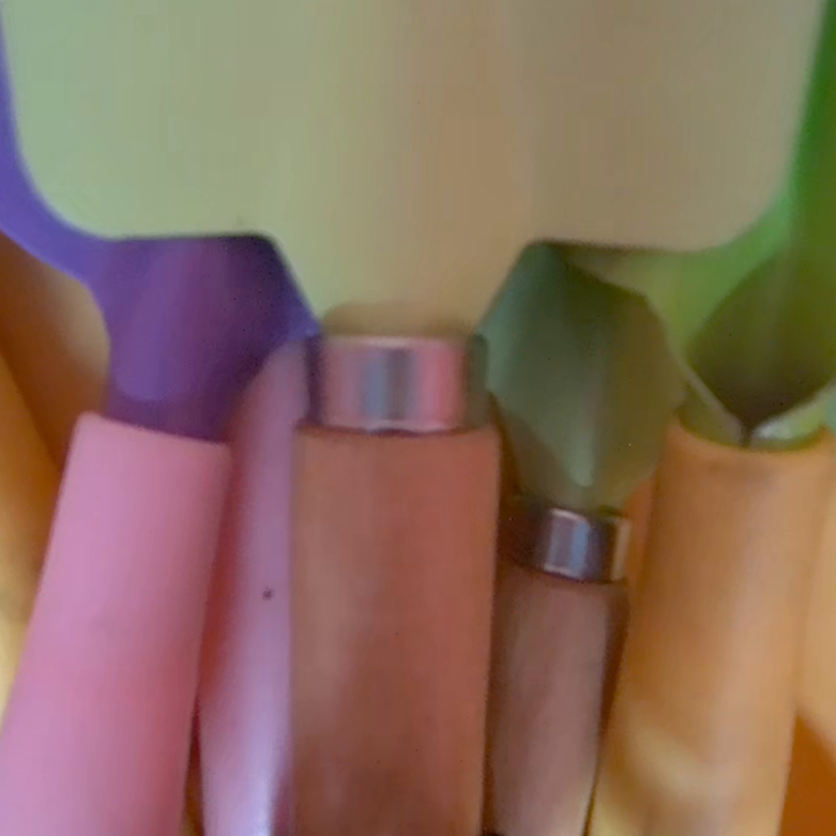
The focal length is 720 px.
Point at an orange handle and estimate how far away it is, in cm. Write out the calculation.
Location: (397, 773)
Opposite edges: (292, 771), (480, 776)
Apparent size = √((480 − 292)² + (776 − 771)²) = 188 px
Actual size ≈ 2.0 cm
Depth = focal length × actual size ÷ apparent size = 720 × 2.0 ÷ 188 = 7.7 cm
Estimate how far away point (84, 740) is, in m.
0.075
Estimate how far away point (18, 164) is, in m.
0.076
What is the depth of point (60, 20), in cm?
6.6
